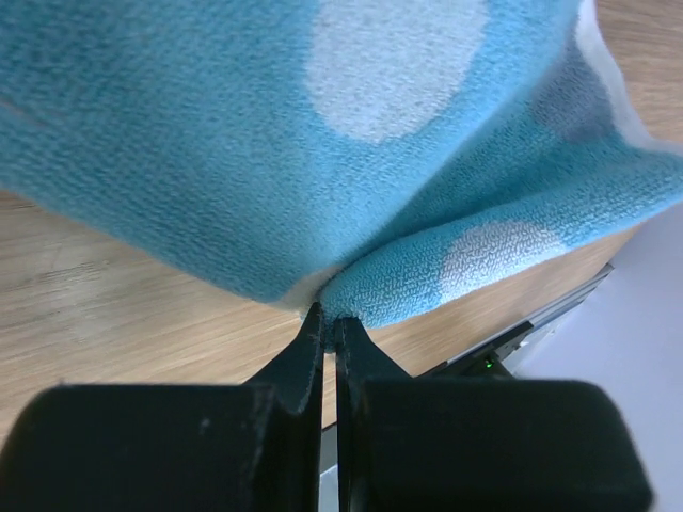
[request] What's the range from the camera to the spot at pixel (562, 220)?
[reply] 131 mm.
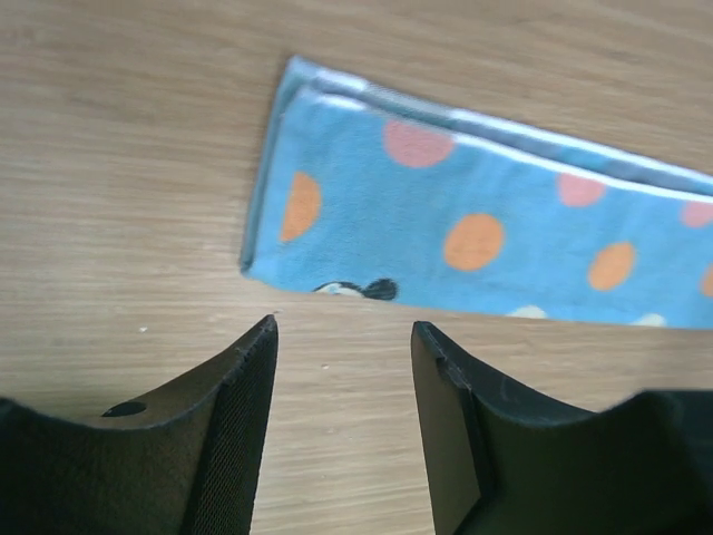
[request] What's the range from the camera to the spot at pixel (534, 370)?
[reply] 384 mm.
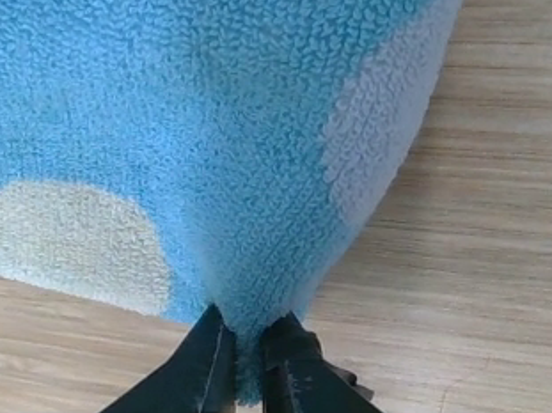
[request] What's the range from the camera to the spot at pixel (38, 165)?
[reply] 138 mm.
